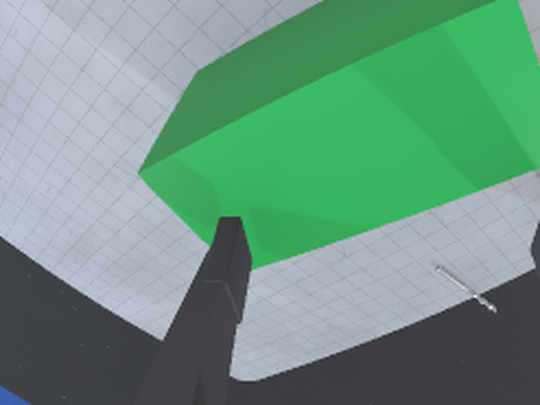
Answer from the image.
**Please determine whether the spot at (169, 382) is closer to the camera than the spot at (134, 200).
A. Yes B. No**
A

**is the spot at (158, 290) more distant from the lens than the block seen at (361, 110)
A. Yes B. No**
A

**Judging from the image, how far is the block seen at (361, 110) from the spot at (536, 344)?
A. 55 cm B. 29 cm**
B

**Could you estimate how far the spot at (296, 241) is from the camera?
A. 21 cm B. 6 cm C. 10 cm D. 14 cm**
D

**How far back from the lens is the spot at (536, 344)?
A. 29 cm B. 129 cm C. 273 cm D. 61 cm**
A

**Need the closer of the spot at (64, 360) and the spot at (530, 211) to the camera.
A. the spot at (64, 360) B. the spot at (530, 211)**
B

